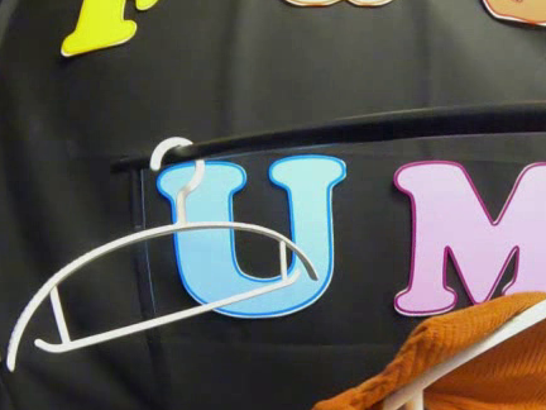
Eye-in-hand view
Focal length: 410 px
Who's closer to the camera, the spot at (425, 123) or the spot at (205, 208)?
spot at (425, 123)

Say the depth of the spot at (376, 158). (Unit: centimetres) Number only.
66.2

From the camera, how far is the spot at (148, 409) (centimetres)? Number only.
74.1

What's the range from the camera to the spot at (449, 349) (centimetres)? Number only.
11.7

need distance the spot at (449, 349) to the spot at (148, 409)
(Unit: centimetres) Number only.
83.3

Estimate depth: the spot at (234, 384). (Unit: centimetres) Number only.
70.0

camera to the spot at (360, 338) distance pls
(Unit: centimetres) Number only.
66.8

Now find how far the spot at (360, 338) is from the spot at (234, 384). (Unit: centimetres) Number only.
26.4

